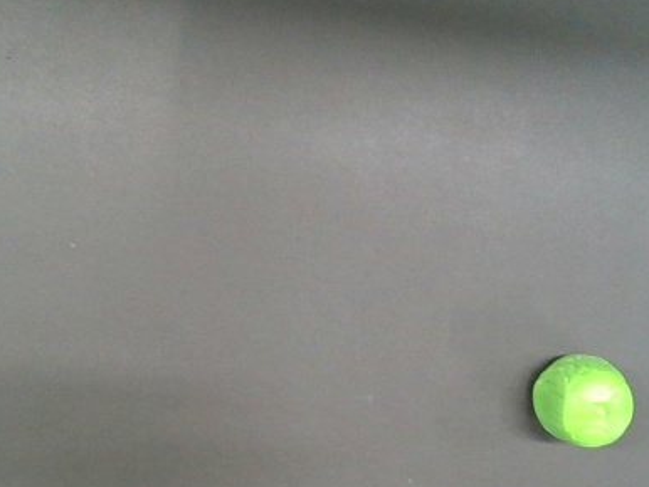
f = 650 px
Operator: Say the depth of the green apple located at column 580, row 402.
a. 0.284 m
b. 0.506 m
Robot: b.
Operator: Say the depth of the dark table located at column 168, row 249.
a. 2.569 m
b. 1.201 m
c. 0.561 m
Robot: c.
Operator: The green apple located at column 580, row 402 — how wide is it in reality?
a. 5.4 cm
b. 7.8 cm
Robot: b.
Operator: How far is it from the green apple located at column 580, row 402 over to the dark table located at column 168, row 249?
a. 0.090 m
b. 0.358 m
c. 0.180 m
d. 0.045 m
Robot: b.
